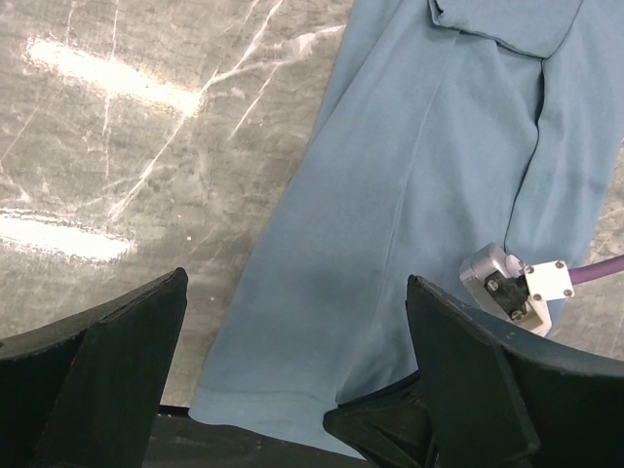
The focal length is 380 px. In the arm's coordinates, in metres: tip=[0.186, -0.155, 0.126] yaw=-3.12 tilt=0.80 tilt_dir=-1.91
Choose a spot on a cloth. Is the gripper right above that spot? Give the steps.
Cloth: pixel (469, 127)
Where the gripper would land: (243, 237)
Error right in the picture ≈ 0.177 m
Error up in the picture ≈ 0.081 m
Picture right, in the arm's axes = (cos(yaw), sin(yaw)) = (cos(-3.12), sin(-3.12)) = (-1.000, -0.022)
Picture up, in the arm's axes = (-sin(yaw), cos(yaw)) = (0.022, -1.000)
Move = error right * picture right + error up * picture up = 0.177 * (-1.000, -0.022) + 0.081 * (0.022, -1.000) = (-0.175, -0.085) m
Goal = tip + move = (0.186, -0.155) + (-0.175, -0.085) = (0.011, -0.240) m
Length of the move = sqrt((-0.175)^2 + (-0.085)^2) = 0.195 m
Lined up (within 0.02 m)? 0.195 >= 0.02, so no
